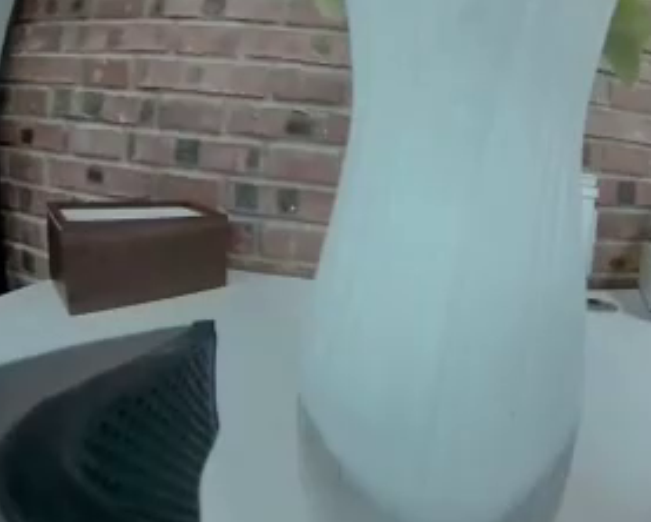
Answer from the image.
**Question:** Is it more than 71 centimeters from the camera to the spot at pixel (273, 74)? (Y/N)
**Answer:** N

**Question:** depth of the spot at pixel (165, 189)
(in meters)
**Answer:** Maybe 0.583 meters.

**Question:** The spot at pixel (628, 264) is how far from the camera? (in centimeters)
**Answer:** 49.2 centimeters or so.

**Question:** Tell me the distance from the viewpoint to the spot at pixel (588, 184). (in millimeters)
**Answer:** Estimated at 381 millimeters.

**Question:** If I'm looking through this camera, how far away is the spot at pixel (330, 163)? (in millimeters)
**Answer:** Its depth is about 528 millimeters.

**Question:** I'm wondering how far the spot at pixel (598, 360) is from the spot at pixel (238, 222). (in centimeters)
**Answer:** About 52.0 centimeters, straight-line.

